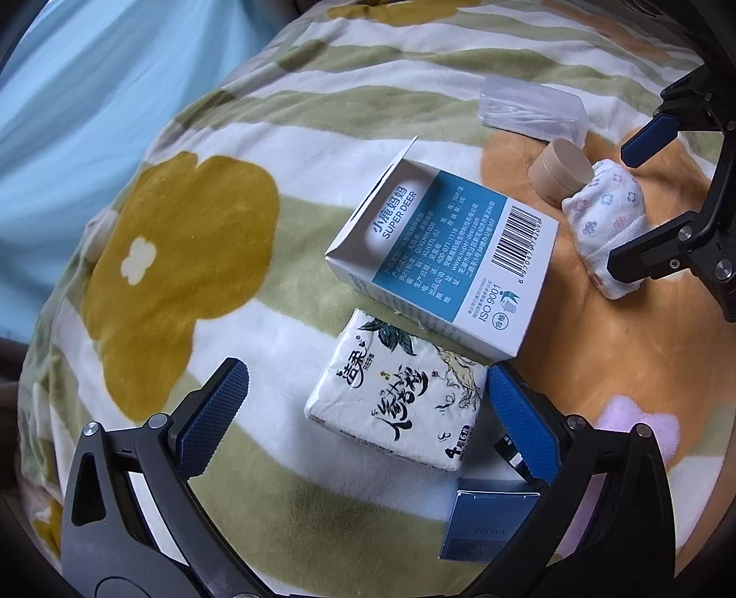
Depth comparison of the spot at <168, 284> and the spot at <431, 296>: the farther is the spot at <168, 284>.
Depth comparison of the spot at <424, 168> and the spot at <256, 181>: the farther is the spot at <256, 181>.
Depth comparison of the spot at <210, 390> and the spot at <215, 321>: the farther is the spot at <215, 321>.
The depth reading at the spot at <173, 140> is 26.7 cm.
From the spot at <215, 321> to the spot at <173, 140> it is 27.7 cm.
